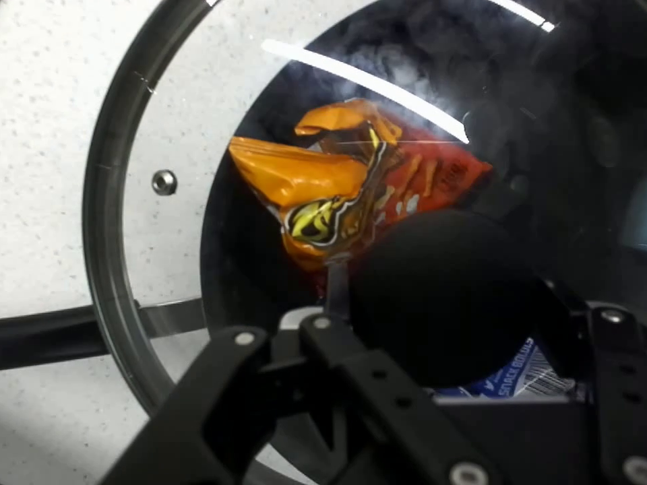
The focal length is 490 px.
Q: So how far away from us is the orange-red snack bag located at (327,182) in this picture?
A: Roughly 218 mm.
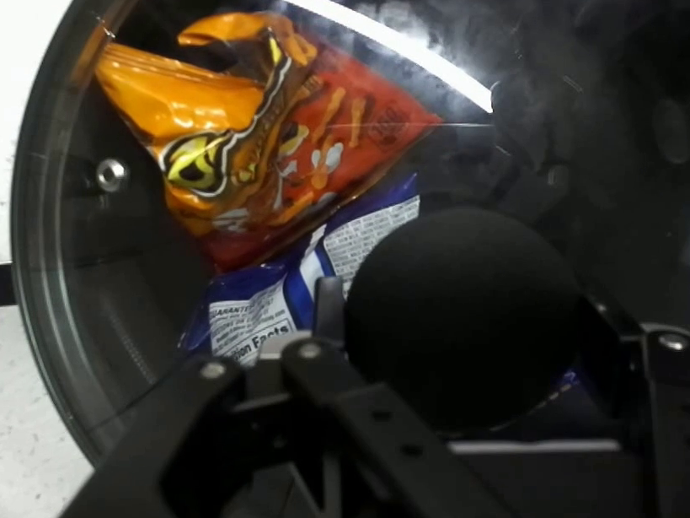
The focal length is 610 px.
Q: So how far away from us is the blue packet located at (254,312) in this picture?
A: Roughly 246 mm.
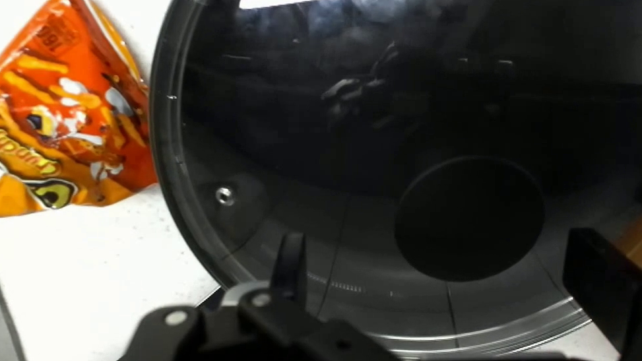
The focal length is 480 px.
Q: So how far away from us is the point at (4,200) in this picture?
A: Roughly 252 mm.
